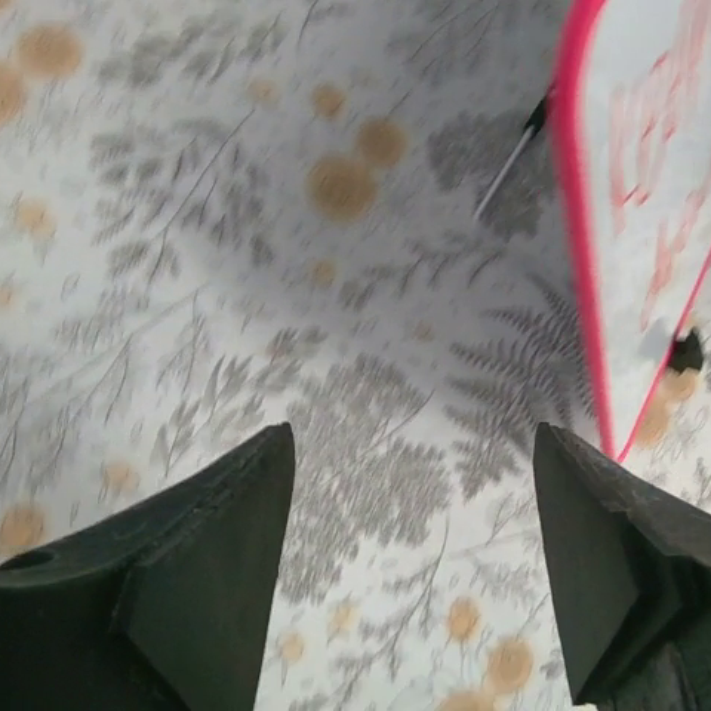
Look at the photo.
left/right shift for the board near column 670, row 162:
10 cm to the right
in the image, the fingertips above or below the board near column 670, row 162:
below
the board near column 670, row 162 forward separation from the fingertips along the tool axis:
14 cm
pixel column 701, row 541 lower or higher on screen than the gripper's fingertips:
lower
